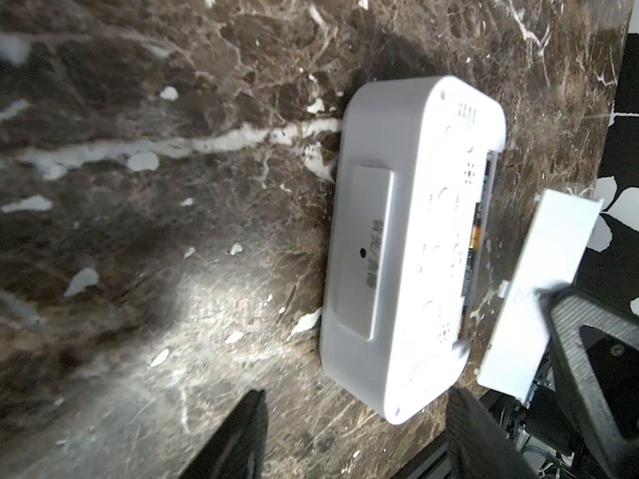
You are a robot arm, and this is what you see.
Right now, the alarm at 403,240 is 53 millimeters from the gripper tips.
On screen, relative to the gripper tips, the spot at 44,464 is lower.
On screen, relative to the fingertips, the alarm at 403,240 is higher.
